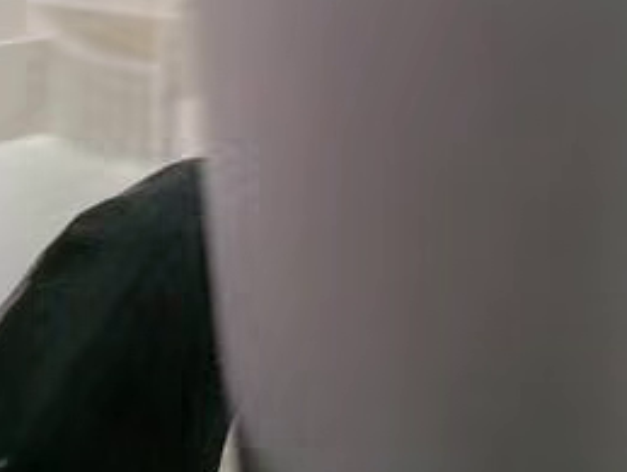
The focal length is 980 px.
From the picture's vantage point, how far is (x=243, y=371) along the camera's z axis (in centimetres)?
7.4

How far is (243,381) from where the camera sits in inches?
2.93

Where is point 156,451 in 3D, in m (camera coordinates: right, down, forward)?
(-0.010, 0.014, 0.072)

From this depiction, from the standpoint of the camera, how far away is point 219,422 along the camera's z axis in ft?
0.255

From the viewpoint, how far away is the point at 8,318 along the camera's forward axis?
0.072 meters

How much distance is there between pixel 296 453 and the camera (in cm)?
7.2

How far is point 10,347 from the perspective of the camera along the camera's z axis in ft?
0.228

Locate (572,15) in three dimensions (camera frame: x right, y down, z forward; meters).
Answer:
(0.013, -0.011, 0.048)

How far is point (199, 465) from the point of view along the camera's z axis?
3.00 inches

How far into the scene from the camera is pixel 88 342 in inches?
2.76

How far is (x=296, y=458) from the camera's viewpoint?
7.2 centimetres
